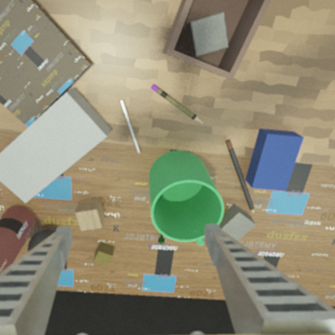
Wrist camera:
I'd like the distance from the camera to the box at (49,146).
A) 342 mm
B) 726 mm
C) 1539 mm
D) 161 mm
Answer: A
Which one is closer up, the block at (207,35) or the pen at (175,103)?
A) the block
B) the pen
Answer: A
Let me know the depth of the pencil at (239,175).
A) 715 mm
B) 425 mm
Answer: B
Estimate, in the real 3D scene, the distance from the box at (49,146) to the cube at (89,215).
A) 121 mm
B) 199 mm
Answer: A
